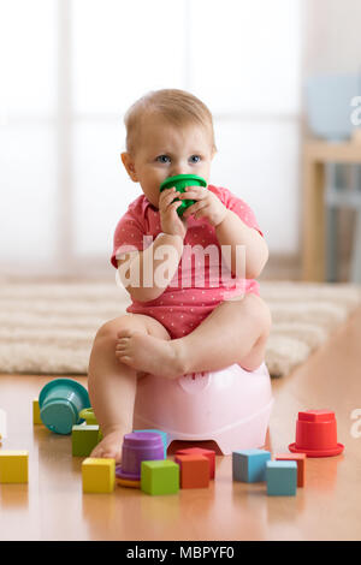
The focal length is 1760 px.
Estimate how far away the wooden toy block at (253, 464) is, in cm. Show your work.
Edge pixels: (232, 459), (270, 459)
Actual size ~ 5.0 cm
Size in the image = 270 - 232 = 38 px
Depth = focal length * actual size / size in the image = 1760 * 5.0 / 38 = 231.6 cm
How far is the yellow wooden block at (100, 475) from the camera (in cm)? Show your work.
Edge pixels: (97, 458), (97, 493)
Actual size ~ 4.5 cm
Size in the image = 493 - 458 = 35 px
Depth = focal length * actual size / size in the image = 1760 * 4.5 / 35 = 226.3 cm
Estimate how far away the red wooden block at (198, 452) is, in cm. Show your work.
Edge pixels: (176, 450), (215, 476)
Actual size ~ 6.0 cm
Size in the image = sqrt((215 - 176)**2 + (476 - 450)**2) = 47 px
Depth = focal length * actual size / size in the image = 1760 * 6.0 / 47 = 224.7 cm
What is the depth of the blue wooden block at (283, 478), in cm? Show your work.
Edge pixels: (281, 460), (281, 496)
Actual size ~ 4.5 cm
Size in the image = 496 - 460 = 36 px
Depth = focal length * actual size / size in the image = 1760 * 4.5 / 36 = 220.0 cm
